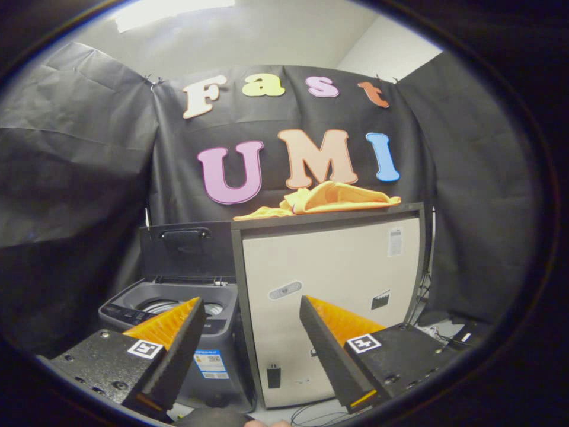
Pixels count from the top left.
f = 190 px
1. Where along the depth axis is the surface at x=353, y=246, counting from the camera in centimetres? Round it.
I'd say 29 cm.
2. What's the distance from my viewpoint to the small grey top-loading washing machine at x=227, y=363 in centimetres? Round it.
It's about 30 cm away.
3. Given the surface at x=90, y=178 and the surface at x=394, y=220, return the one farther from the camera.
That would be the surface at x=90, y=178.
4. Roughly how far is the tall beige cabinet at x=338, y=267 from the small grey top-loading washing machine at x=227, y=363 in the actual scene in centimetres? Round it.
Somewhere around 35 cm.
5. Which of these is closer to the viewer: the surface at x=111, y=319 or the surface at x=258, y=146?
The surface at x=111, y=319.
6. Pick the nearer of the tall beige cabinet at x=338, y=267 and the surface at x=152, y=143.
The nearer one is the tall beige cabinet at x=338, y=267.
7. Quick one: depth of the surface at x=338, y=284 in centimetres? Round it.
Somewhere near 30 cm.
